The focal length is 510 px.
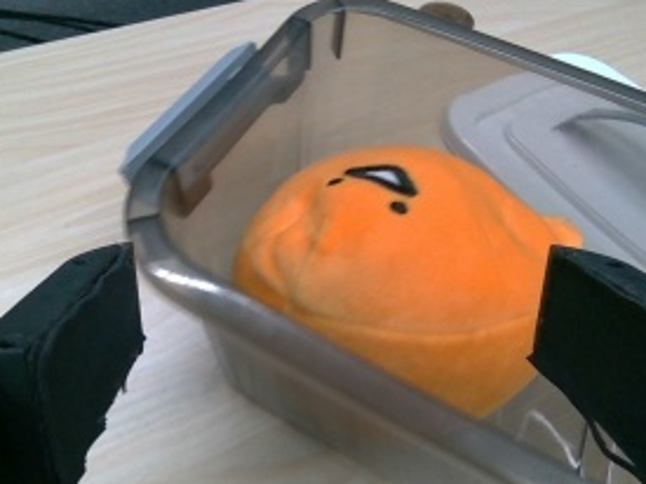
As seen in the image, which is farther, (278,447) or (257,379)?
(278,447)

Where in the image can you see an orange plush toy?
(395,271)

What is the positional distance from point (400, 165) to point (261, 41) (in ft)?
0.893

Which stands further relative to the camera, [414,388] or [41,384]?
[414,388]

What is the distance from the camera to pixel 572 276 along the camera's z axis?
8.8 centimetres

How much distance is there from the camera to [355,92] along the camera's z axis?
249 mm

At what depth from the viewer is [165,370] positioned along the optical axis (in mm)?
251

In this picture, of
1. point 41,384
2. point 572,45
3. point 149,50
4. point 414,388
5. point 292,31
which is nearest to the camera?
point 41,384

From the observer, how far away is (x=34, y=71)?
36.0 cm

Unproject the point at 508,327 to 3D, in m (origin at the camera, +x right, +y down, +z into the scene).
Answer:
(0.058, 0.027, 0.164)

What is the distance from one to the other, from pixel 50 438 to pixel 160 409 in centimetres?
19.1

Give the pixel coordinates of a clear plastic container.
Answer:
[266,306]

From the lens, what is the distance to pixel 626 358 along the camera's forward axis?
7.7 centimetres

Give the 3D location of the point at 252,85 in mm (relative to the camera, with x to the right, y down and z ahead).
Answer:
(-27, -59, 192)

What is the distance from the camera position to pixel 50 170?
31.1 cm

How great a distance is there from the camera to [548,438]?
9.96 inches

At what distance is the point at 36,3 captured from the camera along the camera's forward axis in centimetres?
141.1

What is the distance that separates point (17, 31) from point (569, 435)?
1.595 metres
